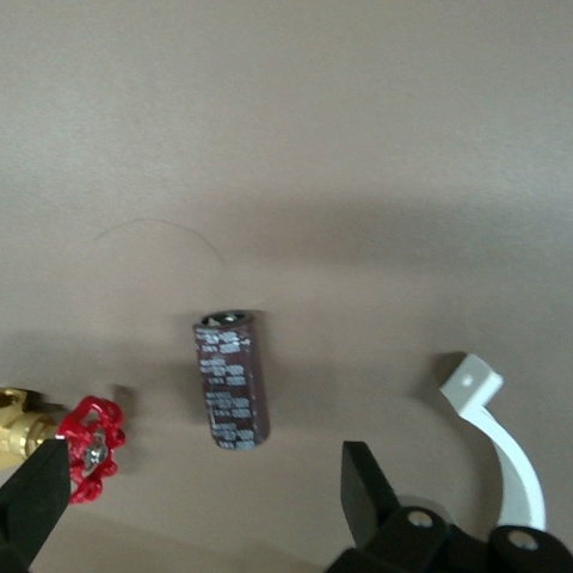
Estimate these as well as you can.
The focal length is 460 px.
Is the x-value of the dark brown electrolytic capacitor larger than that of the white curved hook in the image? Answer: No.
Which sideways error, left or right from the camera's view, does the white curved hook have when the gripper is the reference? Answer: Right.
